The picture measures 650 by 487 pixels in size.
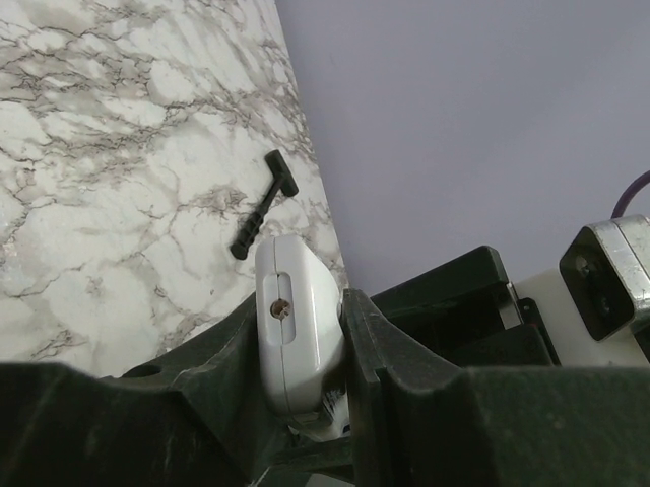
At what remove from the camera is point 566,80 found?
0.651 metres

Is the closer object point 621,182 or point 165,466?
point 165,466

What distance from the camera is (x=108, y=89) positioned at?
340 mm

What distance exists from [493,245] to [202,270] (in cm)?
53.5

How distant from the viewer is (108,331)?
28.9 cm

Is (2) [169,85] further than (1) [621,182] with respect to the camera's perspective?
No

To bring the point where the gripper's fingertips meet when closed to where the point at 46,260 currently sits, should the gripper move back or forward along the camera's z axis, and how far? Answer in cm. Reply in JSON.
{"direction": "forward", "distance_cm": 11.0}

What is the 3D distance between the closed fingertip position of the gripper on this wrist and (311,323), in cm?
4.3

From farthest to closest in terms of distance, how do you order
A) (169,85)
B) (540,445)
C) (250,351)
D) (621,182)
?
(621,182), (169,85), (250,351), (540,445)

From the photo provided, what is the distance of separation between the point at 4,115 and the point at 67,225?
0.079m

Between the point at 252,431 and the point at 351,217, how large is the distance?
71.6 cm

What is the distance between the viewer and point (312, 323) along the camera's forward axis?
106mm

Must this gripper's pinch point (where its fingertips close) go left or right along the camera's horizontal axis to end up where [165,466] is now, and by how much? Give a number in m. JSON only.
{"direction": "left", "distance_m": 0.017}

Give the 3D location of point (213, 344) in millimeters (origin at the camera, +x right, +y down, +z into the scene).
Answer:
(-26, 22, 92)

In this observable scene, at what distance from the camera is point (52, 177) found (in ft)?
0.906

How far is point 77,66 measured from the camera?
0.316m

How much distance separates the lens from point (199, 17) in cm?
50.3

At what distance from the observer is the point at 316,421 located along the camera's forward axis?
0.116 m

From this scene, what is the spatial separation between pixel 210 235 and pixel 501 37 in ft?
1.979

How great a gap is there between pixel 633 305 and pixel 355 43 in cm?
74.8

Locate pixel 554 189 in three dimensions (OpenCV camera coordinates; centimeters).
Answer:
(38.9, -10.2, 67.9)

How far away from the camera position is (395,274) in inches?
31.19

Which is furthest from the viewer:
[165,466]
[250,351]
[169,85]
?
[169,85]

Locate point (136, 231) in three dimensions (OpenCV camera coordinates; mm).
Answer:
(-162, -14, 334)

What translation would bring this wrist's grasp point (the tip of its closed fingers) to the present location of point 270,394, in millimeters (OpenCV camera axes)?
(-9, 19, -45)

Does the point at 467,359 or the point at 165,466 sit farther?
the point at 467,359

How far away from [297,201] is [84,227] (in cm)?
39.2
